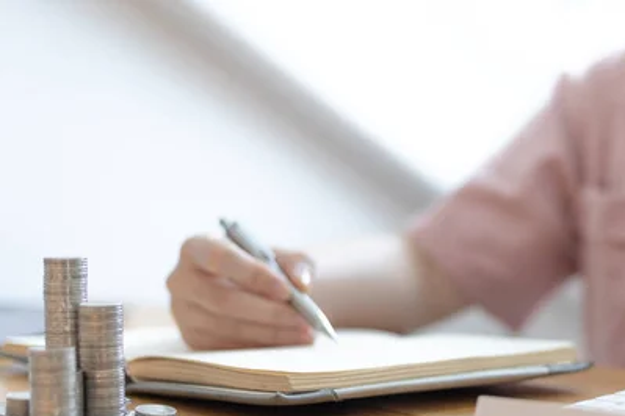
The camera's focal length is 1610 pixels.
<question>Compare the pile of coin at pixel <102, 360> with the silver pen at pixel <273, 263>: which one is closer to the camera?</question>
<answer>The pile of coin.</answer>
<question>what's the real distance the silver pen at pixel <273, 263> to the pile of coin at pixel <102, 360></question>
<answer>Roughly 10.8 in.</answer>
